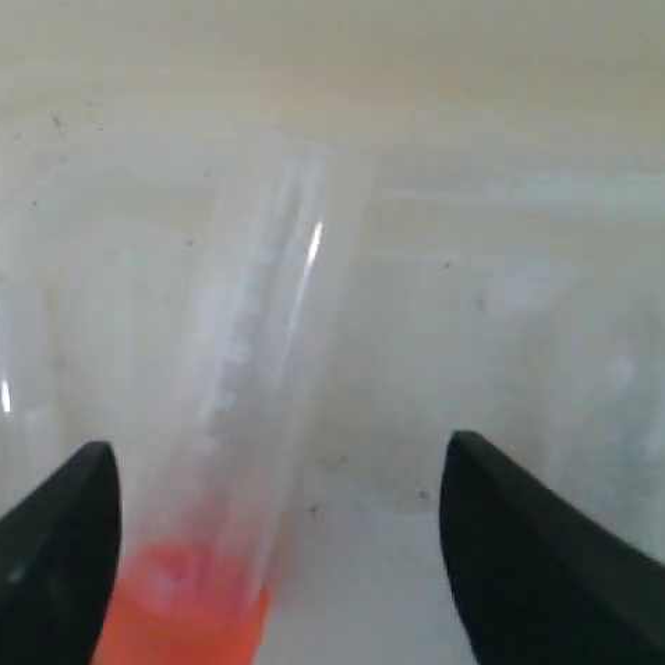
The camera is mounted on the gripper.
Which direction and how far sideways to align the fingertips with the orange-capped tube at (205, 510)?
Best guess: 0.015 metres left.

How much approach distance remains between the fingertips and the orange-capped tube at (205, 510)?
0.019 metres more.

